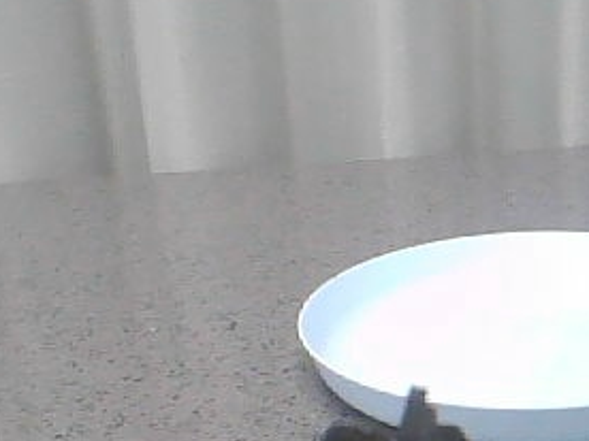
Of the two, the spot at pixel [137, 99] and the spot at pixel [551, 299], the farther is the spot at pixel [137, 99].
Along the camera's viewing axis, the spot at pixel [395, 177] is seventy-one centimetres out.
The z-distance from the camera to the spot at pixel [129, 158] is eighty centimetres.
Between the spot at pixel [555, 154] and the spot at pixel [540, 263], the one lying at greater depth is the spot at pixel [555, 154].
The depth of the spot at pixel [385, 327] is forty-five centimetres.
